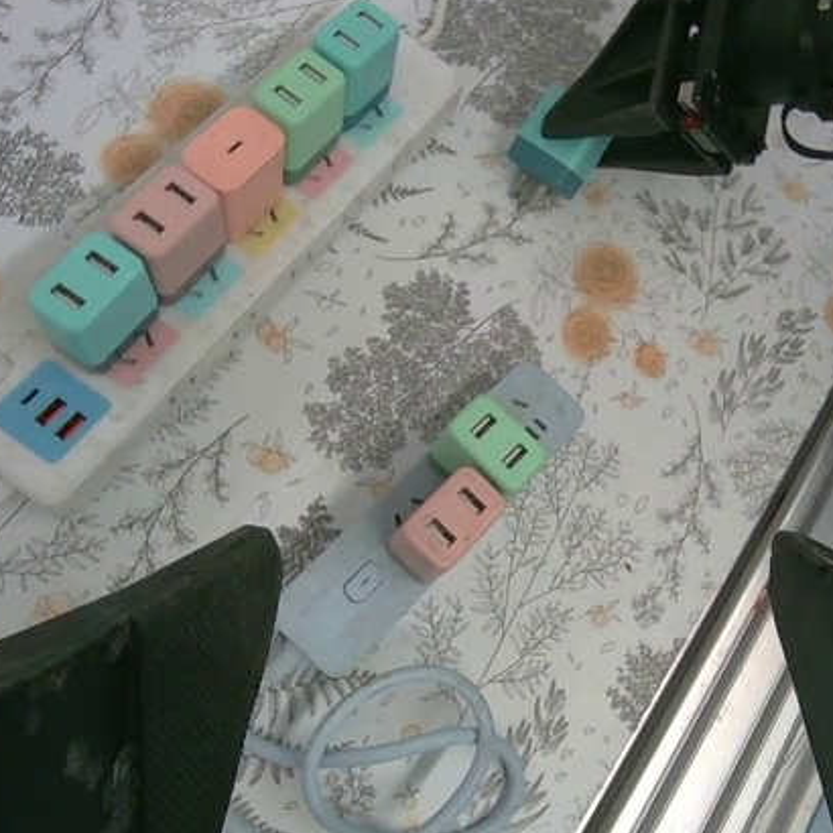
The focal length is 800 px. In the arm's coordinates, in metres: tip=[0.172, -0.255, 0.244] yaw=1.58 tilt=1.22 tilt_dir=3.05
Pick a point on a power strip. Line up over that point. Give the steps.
Power strip: pixel (1, 360)
Where the gripper would land: (388, 650)
Offset right in the image ≈ -0.171 m
Offset up in the image ≈ 0.108 m
Image right, in the arm's axes = (cos(yaw), sin(yaw)) = (cos(1.58), sin(1.58)) = (-0.009, 1.000)
Image up, in the arm's axes = (-sin(yaw), cos(yaw)) = (-1.000, -0.009)
Move = offset right · image right + offset up · image up = -0.171 · (-0.009, 1.000) + 0.108 · (-1.000, -0.009) = (-0.106, -0.172) m
New position = tip + move = (0.172, -0.255) + (-0.106, -0.172) = (0.066, -0.427) m
Distance to move = √((-0.106)² + (-0.172)²) = 0.202 m
Already lined up (within 0.02 m)? 0.202 ≥ 0.02, so no
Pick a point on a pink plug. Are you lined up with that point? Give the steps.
Pink plug: pixel (447, 525)
Where the gripper would land: (388, 650)
Offset right in the image ≈ 0.012 m
Offset up in the image ≈ 0.043 m
Image right, in the arm's axes = (cos(yaw), sin(yaw)) = (cos(1.58), sin(1.58)) = (-0.009, 1.000)
Image up, in the arm's axes = (-sin(yaw), cos(yaw)) = (-1.000, -0.009)
Move = offset right · image right + offset up · image up = 0.012 · (-0.009, 1.000) + 0.043 · (-1.000, -0.009) = (-0.043, 0.012) m
New position = tip + move = (0.172, -0.255) + (-0.043, 0.012) = (0.129, -0.243) m
Distance to move = √((-0.043)² + 0.012²) = 0.045 m
Lined up (within 0.02 m)? 0.045 ≥ 0.02, so no
